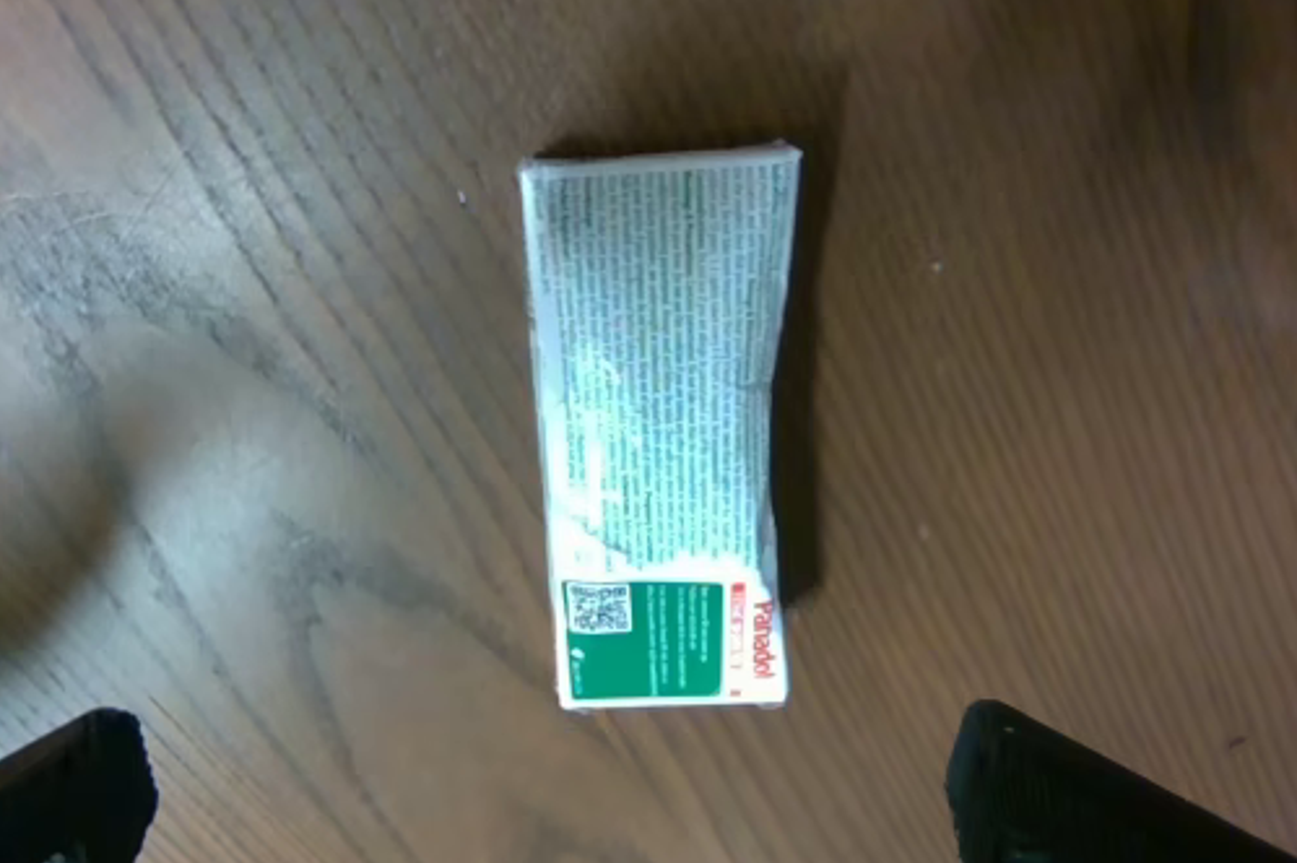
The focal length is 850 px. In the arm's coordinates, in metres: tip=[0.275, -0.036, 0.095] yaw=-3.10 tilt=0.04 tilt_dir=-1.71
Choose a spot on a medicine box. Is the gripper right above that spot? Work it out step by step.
Medicine box: pixel (666, 430)
Where the gripper would land: (522, 411)
Gap right in the image ≈ 0.027 m
Gap up in the image ≈ 0.009 m, ignoring height (the point only appears below the landing spot because of the viewpoint)
Image right, in the arm's axes = (cos(yaw), sin(yaw)) = (cos(-3.10), sin(-3.10)) = (-0.999, -0.042)
Image up, in the arm's axes = (-sin(yaw), cos(yaw)) = (0.042, -0.999)
Move = gap right × image right + gap up × image up = 0.027 × (-0.999, -0.042) + 0.009 × (0.042, -0.999) = (-0.027, -0.010) m
Target = tip + move = (0.275, -0.036) + (-0.027, -0.010) = (0.248, -0.046) m
Length of the move = √((-0.027)² + (-0.010)²) = 0.029 m
Lined up (within 0.02 m)? 0.029 ≥ 0.02, so no
